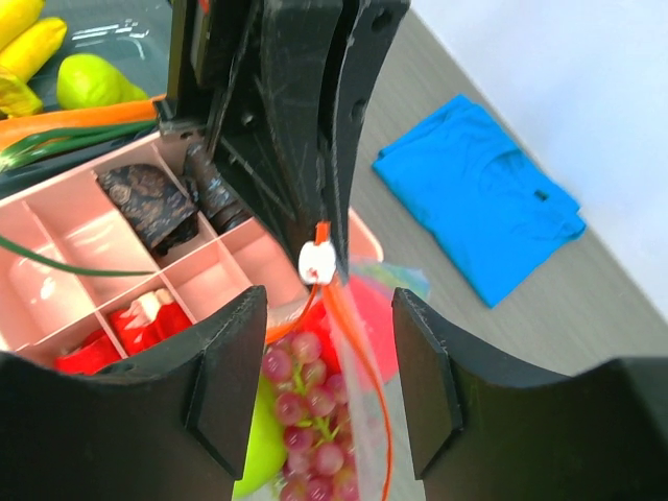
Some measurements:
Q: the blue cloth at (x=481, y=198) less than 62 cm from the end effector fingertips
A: yes
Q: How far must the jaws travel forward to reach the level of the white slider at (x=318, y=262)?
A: approximately 0.6 in
